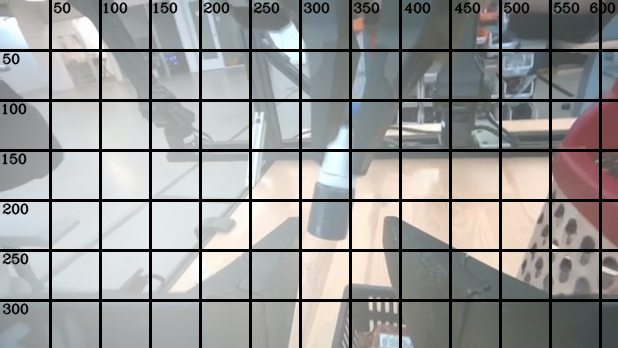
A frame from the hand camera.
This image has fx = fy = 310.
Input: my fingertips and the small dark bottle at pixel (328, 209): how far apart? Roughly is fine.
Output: 3cm
